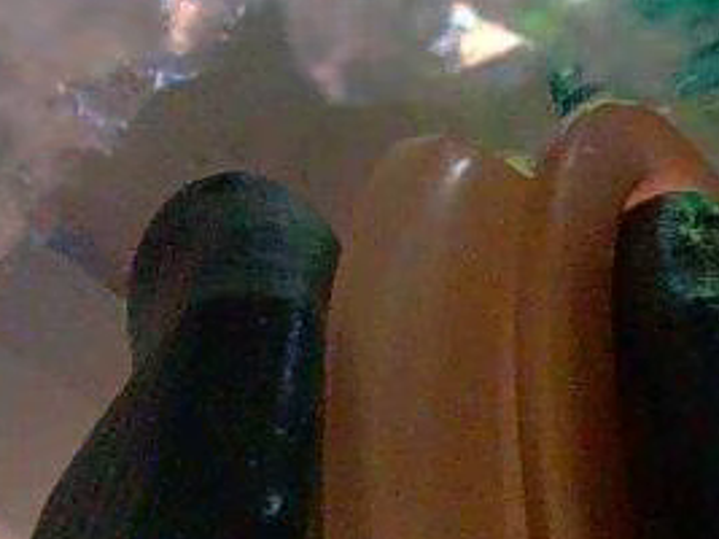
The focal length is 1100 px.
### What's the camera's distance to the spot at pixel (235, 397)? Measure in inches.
approx. 2.7in

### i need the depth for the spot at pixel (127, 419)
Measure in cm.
approx. 6.9cm

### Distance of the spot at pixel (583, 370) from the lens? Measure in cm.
approx. 7.7cm

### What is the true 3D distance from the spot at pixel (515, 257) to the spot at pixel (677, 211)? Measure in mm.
approx. 13mm

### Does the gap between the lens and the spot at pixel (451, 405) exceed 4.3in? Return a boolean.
false

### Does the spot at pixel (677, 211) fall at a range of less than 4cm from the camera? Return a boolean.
false

